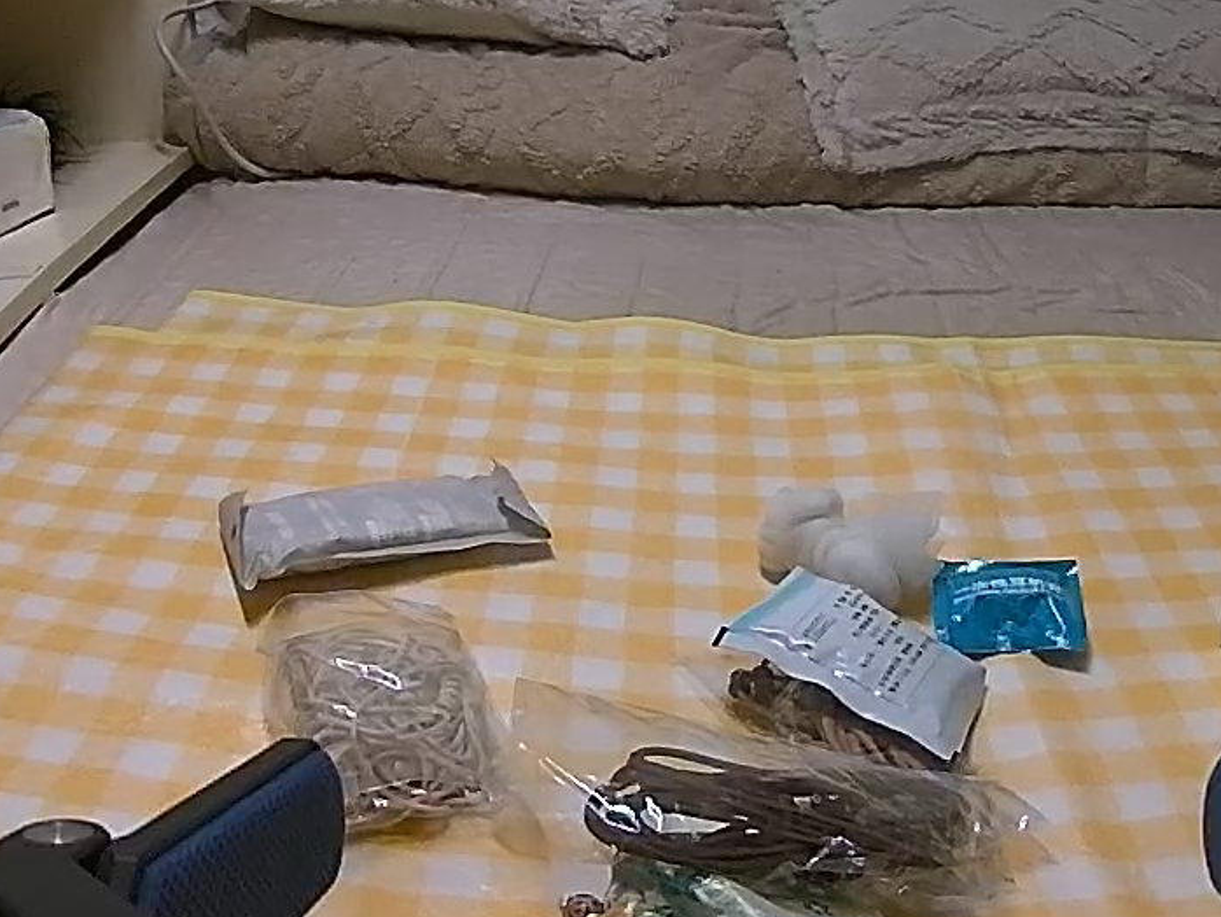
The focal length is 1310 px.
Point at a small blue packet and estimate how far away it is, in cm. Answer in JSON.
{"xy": [985, 604], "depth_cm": 53.7}
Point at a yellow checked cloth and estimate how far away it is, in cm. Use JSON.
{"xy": [42, 651], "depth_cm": 45.4}
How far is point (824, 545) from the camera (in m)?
0.55
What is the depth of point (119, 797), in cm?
39.5
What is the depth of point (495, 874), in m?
0.39
